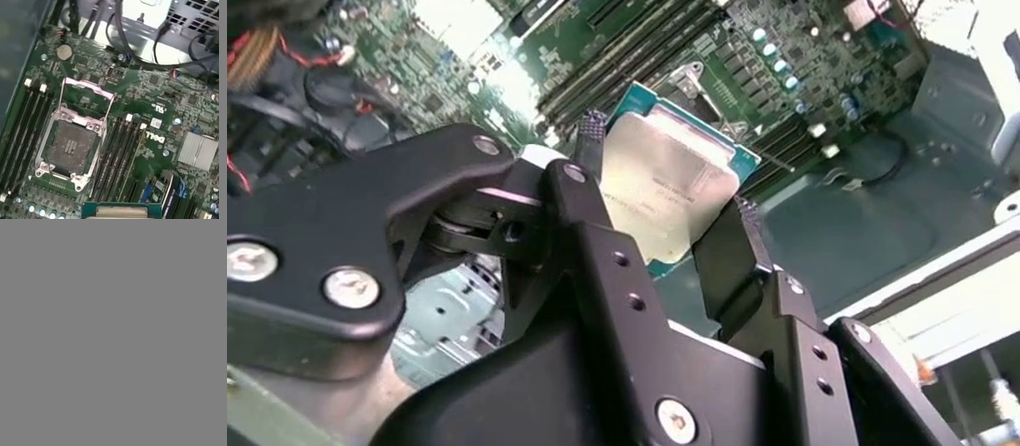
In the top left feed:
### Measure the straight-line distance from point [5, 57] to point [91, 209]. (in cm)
It's about 21.1 cm.

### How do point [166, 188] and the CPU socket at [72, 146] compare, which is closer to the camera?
That's point [166, 188].

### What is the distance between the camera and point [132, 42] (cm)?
It's about 39.0 cm away.

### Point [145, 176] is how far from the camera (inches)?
Maybe 14.2 in.

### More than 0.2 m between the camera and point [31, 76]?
yes

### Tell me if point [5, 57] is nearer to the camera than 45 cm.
yes

